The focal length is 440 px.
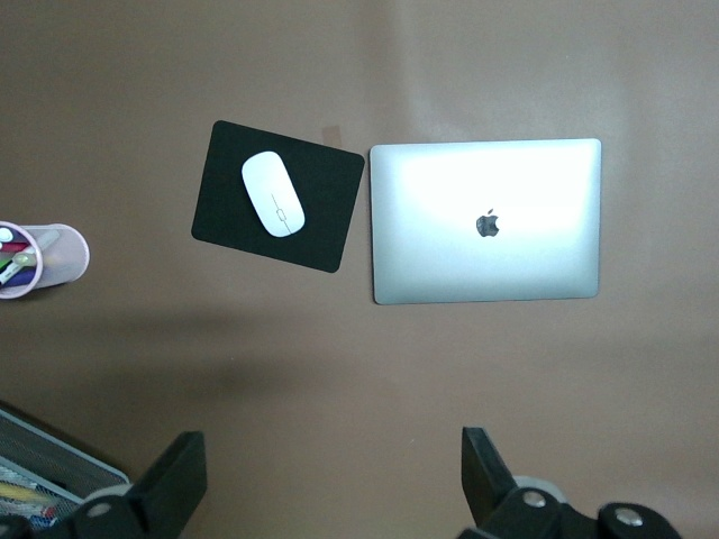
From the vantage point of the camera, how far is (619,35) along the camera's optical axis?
55.6 cm

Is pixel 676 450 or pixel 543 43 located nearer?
pixel 543 43

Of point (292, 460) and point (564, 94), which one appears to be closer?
point (564, 94)

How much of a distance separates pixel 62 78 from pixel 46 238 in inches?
8.46

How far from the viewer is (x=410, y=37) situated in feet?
1.836

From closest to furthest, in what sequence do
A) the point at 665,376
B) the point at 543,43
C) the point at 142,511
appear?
the point at 142,511 < the point at 543,43 < the point at 665,376

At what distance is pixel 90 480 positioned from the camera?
59.7 cm

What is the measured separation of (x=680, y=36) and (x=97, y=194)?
2.607 feet

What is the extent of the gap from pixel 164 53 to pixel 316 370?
1.539ft

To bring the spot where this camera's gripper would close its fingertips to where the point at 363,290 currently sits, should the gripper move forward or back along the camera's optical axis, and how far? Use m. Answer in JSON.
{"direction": "forward", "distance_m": 0.434}

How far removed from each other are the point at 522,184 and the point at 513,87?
5.02 inches

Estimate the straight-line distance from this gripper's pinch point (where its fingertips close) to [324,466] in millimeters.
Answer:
514

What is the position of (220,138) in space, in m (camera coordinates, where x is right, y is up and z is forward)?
(-0.189, 0.180, 0.577)

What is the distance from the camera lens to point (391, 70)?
564mm

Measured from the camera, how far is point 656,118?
1.861 ft

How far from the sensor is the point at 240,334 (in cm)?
60.8

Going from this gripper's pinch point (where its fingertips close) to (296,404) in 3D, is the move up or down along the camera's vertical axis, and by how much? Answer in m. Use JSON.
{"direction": "down", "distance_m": 0.123}

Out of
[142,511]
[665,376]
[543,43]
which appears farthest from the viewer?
[665,376]

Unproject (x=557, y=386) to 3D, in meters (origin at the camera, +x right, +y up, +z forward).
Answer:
(0.274, -0.159, 0.610)

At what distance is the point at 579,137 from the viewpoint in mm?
571

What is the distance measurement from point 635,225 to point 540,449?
13.39 inches

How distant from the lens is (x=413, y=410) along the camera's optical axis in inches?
24.30

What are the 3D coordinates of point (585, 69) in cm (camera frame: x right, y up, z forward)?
(29.0, 26.7, 56.1)

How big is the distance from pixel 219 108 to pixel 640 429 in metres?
0.735

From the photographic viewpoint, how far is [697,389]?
60.8cm

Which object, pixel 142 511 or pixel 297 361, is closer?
pixel 142 511

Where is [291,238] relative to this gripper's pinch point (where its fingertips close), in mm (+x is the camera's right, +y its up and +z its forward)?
(-87, 111, 426)
